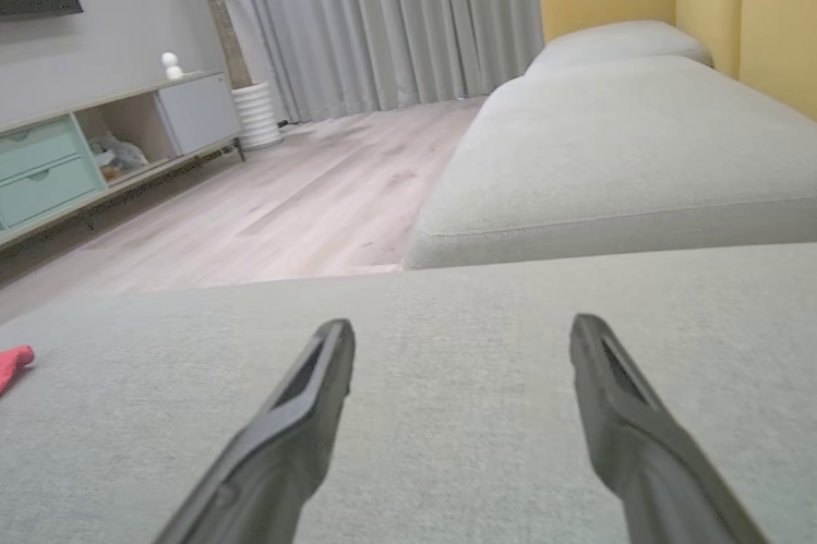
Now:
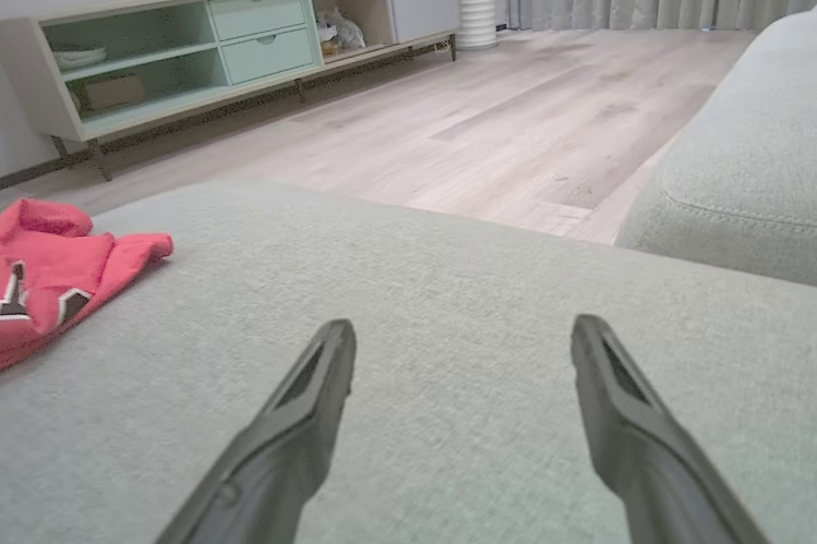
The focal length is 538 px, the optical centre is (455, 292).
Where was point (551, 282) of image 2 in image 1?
[335, 299]
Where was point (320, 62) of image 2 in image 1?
[103, 187]
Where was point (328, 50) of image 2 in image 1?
[110, 174]
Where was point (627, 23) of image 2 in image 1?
[395, 103]
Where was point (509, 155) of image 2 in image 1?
[316, 235]
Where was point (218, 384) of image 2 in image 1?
[113, 417]
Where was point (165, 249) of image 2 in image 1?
[28, 357]
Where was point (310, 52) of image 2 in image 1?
[90, 180]
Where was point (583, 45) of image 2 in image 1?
[361, 127]
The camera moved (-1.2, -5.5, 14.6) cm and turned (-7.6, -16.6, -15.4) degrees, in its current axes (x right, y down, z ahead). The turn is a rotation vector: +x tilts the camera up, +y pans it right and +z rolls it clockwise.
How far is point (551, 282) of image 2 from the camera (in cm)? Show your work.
In image 1: (335, 299)
Lens distortion: small
Corrected for the turn = (335, 299) rotated by (7.6, 16.6, 15.4) degrees = (503, 217)
Parallax in y = 217 - 282 = -65 px
Pixels from centre = 217 - 292 = -75 px
Depth = (focal length * move down - pixels from centre * move ahead) / parallax = (538 * (-5.5) - (-75) * 14.6) / (-65) = (-2959 - (-1095)) / (-65) = -1864 / (-65) = 28.7 cm
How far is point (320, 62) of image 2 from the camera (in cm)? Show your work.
In image 1: (103, 187)
Lens distortion: small
Corrected for the turn = (103, 187) rotated by (7.6, 16.6, 15.4) degrees = (328, 65)
Parallax in x = 328 - 320 = 8 px, too small to triangulate
Estimated depth ~ 228.3 cm
